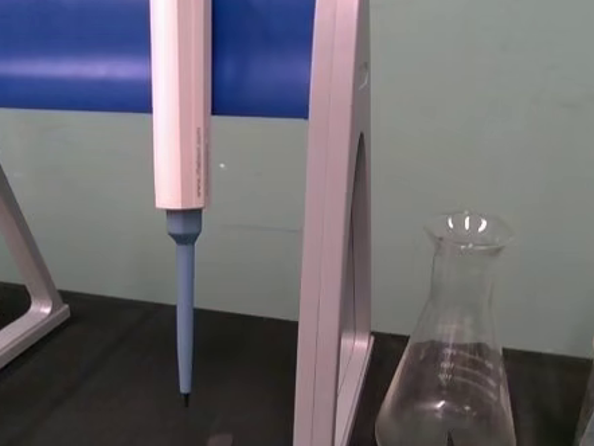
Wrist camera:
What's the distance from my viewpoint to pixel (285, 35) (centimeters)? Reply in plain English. Measured from the camera, pixel (285, 35) is 25.9cm away.
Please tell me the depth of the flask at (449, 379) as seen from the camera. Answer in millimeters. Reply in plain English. From the viewpoint of this photo, the flask at (449, 379) is 267mm away.
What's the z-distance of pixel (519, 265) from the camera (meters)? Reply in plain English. The distance between the lens and pixel (519, 265) is 0.639m.
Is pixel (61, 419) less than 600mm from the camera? yes
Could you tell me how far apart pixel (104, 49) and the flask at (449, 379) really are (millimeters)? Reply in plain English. The real-world distance between pixel (104, 49) and the flask at (449, 379) is approximately 250mm.
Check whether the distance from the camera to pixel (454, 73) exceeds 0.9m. no
